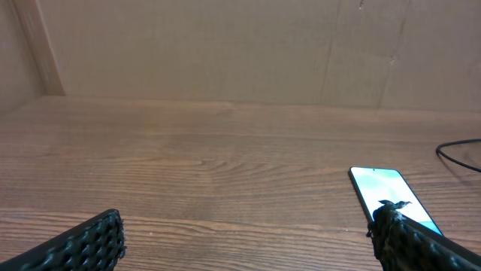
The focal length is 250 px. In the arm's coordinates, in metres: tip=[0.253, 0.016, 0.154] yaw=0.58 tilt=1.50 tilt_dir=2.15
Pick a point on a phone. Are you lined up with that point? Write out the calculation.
Phone: pixel (379, 184)
Spot straight below the gripper: below the image
Gap right in the image: about 0.207 m
Gap up in the image: about 0.205 m
Image right, in the arm's axes = (cos(yaw), sin(yaw)) = (cos(0.58), sin(0.58)) = (0.836, 0.548)
Image up, in the arm's axes = (-sin(yaw), cos(yaw)) = (-0.548, 0.836)
Move = gap right * image right + gap up * image up = 0.207 * (0.836, 0.548) + 0.205 * (-0.548, 0.836) = (0.061, 0.285) m
New position = tip + move = (0.253, 0.016) + (0.061, 0.285) = (0.314, 0.301) m
Length of the move = sqrt(0.061^2 + 0.285^2) = 0.291 m
Lined up (within 0.02 m)? 0.291 >= 0.02, so no
